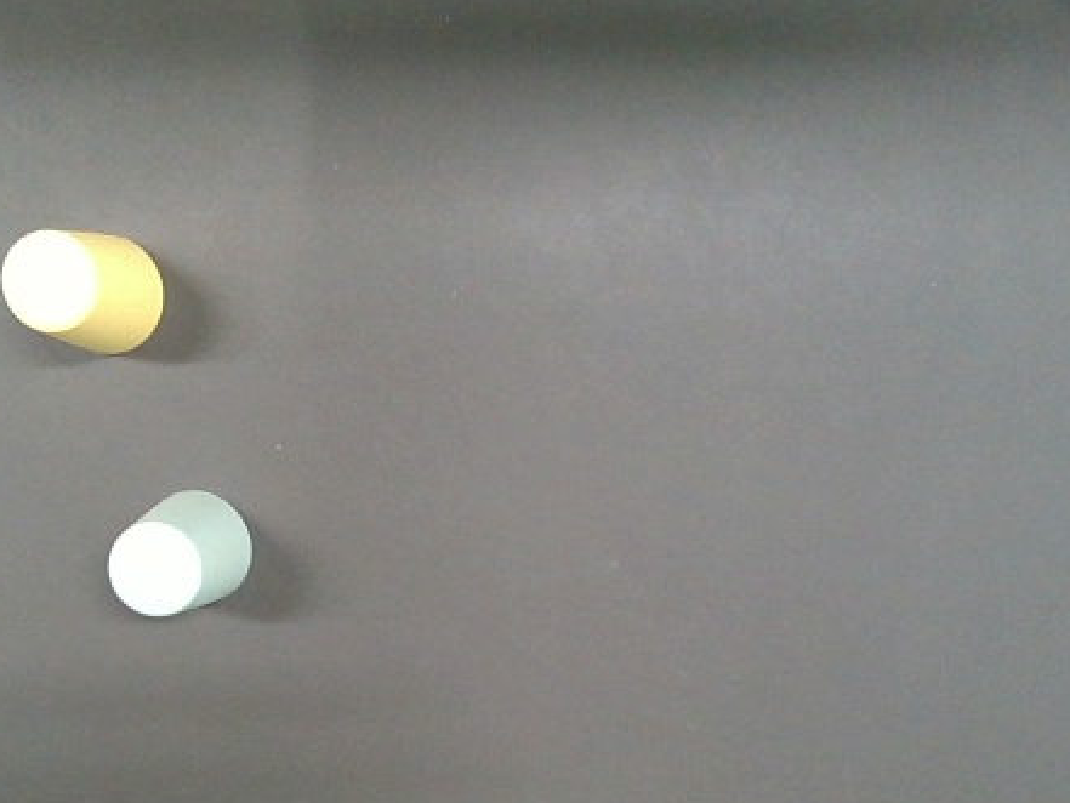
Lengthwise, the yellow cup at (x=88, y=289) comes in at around 10cm.
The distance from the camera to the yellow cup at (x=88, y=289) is 53cm.
